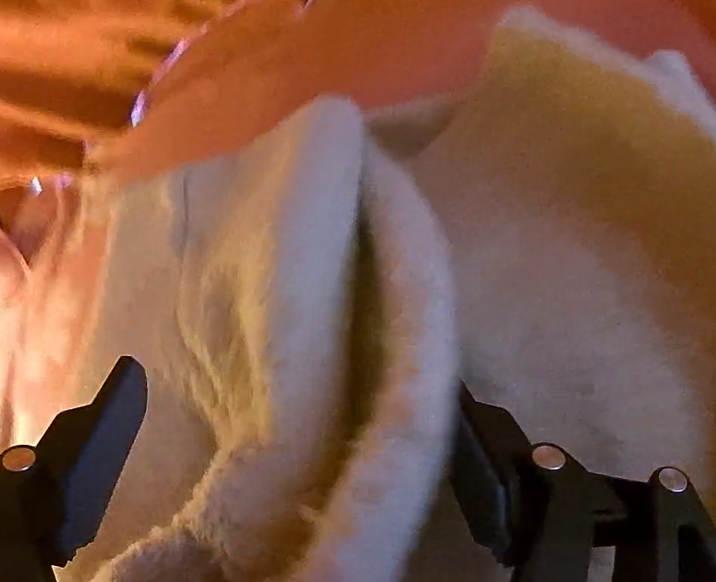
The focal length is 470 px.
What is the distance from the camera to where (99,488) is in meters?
0.08

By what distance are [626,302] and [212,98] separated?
34.4 cm

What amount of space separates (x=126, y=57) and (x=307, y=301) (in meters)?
0.40

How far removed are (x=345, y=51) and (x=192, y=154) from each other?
0.481ft

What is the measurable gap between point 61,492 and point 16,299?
53.4cm

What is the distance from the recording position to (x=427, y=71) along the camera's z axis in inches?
8.92

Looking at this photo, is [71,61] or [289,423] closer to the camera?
[289,423]

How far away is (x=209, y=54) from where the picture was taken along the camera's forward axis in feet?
1.23

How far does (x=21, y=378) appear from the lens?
0.38m

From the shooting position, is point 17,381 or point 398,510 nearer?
point 398,510

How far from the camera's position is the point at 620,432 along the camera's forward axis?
11.1cm

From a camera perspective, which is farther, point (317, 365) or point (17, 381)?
point (17, 381)

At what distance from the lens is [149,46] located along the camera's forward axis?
376mm

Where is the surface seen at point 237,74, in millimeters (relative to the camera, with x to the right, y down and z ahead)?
(-94, -176, 343)

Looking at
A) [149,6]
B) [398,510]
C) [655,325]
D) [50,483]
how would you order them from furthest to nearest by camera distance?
[149,6], [655,325], [398,510], [50,483]

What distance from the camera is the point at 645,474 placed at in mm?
102

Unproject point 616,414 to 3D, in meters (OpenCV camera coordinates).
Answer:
(0.073, 0.035, 0.113)

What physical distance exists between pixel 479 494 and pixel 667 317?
77 millimetres

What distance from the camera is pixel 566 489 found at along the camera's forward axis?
73mm

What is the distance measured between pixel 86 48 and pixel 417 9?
1.003 ft

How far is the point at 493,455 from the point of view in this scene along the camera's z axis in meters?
0.09

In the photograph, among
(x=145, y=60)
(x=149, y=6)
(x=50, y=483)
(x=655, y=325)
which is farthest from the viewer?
(x=145, y=60)

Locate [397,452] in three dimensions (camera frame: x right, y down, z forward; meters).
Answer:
(0.010, 0.036, 0.100)
